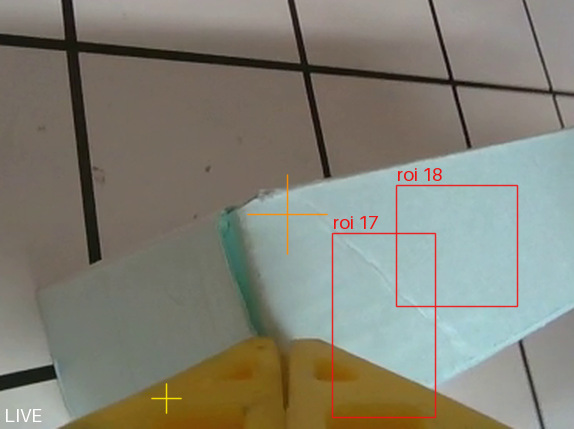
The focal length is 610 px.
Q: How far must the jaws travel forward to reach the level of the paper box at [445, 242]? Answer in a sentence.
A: Looking down the gripper's axis, the fingertips are behind the paper box at [445, 242] by 37 mm.
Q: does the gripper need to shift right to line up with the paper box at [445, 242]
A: Yes.
